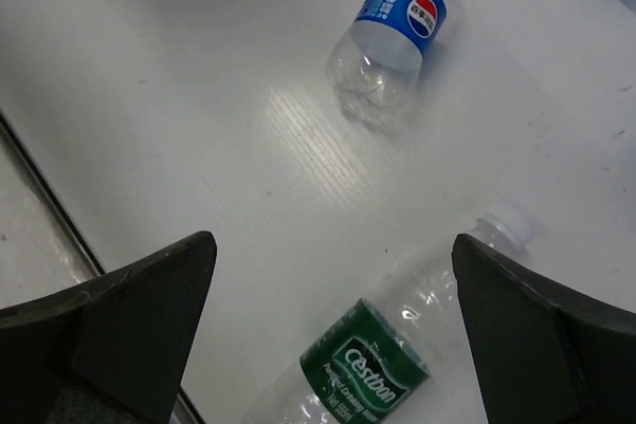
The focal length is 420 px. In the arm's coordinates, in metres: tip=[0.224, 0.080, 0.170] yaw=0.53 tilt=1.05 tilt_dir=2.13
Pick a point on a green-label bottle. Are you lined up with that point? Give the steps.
Green-label bottle: pixel (365, 367)
Spot straight below the gripper: (353, 253)
Offset right in the image: about 0.010 m
Offset up in the image: about -0.066 m
Image right, in the arm's axes = (cos(yaw), sin(yaw)) = (cos(0.53), sin(0.53)) = (0.863, 0.506)
Image up, in the arm's axes = (-sin(yaw), cos(yaw)) = (-0.506, 0.863)
Move = offset right * image right + offset up * image up = 0.010 * (0.863, 0.506) + (-0.066) * (-0.506, 0.863) = (0.042, -0.052) m
Target = tip + move = (0.224, 0.080) + (0.042, -0.052) = (0.266, 0.028) m
Length of the move = sqrt(0.042^2 + (-0.052)^2) = 0.067 m
Lined up (within 0.02 m)? 0.067 >= 0.02, so no
